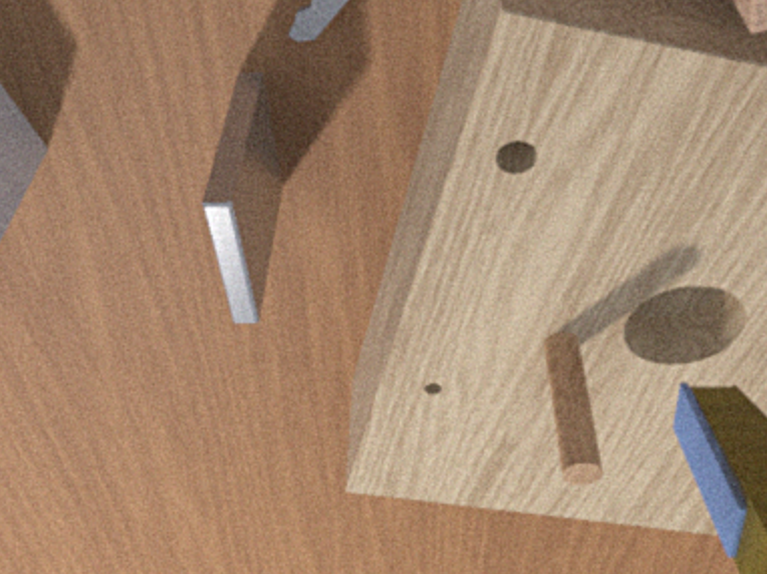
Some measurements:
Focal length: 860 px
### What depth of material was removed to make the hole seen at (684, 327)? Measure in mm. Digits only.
17

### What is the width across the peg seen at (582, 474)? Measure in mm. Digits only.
9

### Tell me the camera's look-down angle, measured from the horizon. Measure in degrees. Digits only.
43

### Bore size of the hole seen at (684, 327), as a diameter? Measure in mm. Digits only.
31

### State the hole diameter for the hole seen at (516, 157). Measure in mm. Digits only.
9

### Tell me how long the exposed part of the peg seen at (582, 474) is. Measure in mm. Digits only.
38

